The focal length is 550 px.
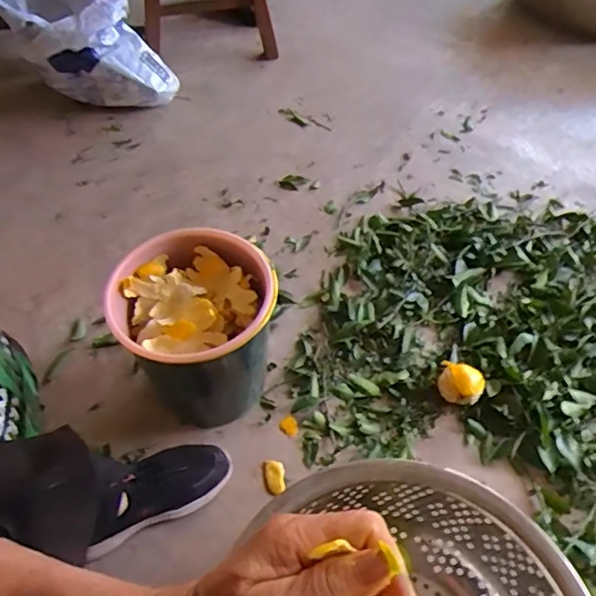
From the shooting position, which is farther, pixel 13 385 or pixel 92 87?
pixel 92 87

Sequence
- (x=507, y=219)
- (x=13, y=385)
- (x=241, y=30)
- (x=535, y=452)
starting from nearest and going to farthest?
(x=13, y=385) → (x=535, y=452) → (x=507, y=219) → (x=241, y=30)

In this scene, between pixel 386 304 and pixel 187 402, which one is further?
pixel 386 304

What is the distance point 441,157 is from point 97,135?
803mm

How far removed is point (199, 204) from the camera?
1146 mm

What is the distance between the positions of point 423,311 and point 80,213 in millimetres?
696

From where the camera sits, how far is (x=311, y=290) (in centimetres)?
101.0

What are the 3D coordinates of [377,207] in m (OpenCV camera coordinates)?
(0.168, -0.192, 1.153)

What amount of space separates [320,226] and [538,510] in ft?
2.08

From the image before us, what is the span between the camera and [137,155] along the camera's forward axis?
122.8 centimetres

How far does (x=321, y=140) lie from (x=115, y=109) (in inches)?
19.84

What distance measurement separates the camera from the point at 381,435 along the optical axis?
0.84 meters

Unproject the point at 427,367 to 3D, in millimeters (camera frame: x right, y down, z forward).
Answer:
(216, 116, 908)

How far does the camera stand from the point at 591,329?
0.94m

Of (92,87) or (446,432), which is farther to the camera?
(92,87)

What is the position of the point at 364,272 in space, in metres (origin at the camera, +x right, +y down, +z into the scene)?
(0.127, -0.048, 1.038)

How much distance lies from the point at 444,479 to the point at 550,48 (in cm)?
142.9

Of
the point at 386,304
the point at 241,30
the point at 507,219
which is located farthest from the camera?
the point at 241,30

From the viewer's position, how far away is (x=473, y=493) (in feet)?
2.13

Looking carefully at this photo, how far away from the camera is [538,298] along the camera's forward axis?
99.0cm

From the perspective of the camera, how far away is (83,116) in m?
1.31

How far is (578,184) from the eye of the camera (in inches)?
47.29

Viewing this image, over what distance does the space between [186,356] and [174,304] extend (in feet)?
0.44
